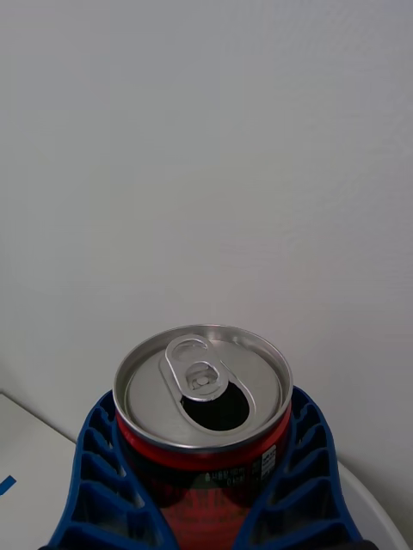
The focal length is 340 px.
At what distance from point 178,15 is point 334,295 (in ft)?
0.50

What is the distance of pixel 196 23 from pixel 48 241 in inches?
8.54

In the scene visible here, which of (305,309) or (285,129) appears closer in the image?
(285,129)

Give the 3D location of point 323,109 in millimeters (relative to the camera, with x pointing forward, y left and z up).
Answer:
(138, -50, 69)

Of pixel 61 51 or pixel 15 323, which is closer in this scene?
pixel 61 51

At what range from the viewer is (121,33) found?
0.17 meters

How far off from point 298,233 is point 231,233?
3.9cm

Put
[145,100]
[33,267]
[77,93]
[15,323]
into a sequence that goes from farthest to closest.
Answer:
[15,323], [33,267], [77,93], [145,100]

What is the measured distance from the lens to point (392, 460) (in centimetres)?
20.2

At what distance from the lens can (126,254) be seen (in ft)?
0.82

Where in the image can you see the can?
[204, 404]

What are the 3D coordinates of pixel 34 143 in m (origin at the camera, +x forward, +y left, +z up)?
(0.248, 0.124, 0.099)

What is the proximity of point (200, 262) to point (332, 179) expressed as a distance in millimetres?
95

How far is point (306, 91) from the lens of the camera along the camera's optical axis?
0.14 metres

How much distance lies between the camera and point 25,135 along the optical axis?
24.8cm

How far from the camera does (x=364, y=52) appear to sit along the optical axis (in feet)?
0.40

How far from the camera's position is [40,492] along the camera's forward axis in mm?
456

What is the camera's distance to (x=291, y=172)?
15.8 cm
